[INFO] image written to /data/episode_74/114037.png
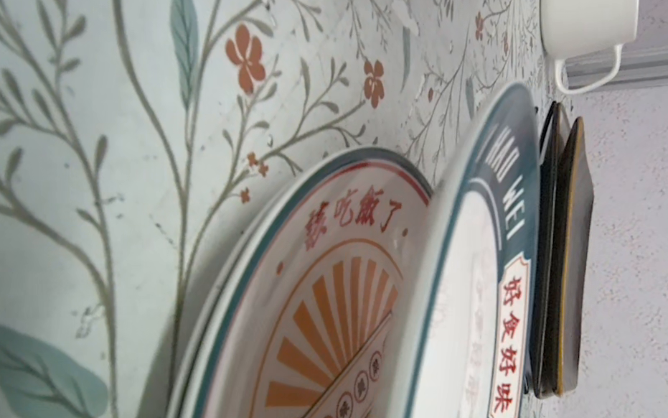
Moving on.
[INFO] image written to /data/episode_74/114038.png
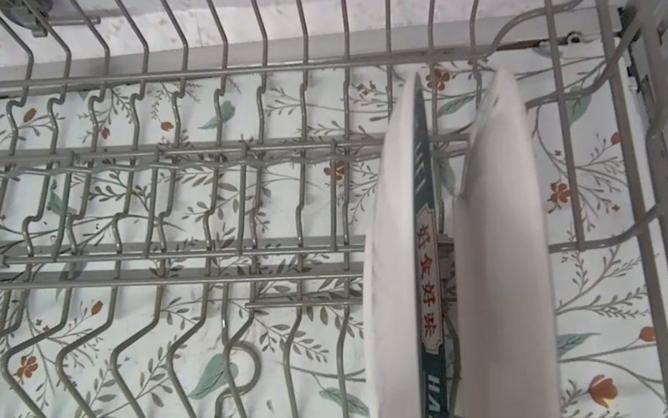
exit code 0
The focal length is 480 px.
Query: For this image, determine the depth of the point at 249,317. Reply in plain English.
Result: The point at 249,317 sits about 28.5cm away.
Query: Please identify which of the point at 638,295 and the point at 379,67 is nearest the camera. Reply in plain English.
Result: The point at 638,295, it seems.
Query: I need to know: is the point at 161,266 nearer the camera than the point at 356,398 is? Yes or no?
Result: No
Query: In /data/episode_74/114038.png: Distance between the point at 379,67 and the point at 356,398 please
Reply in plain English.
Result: Straight line: 20.8cm.
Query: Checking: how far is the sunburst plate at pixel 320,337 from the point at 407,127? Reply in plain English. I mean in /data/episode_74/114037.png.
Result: I'd say 12.1cm.
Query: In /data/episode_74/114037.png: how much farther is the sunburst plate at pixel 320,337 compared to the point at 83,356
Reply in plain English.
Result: About 5.3cm further away.
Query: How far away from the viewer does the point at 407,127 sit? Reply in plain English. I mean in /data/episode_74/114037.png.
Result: Its depth is about 24.0cm.
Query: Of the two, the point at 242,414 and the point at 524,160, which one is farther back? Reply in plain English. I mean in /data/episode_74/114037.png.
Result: The farther one is the point at 524,160.
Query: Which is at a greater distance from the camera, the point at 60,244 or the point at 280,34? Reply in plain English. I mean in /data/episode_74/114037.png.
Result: It would be the point at 280,34.
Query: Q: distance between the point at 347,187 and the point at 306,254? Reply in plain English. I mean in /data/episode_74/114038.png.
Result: Approximately 4.9cm.
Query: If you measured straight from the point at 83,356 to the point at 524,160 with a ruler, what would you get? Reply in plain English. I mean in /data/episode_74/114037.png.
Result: Roughly 14.0cm.
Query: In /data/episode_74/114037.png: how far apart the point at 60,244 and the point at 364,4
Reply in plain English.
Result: That's roughly 14.9cm.
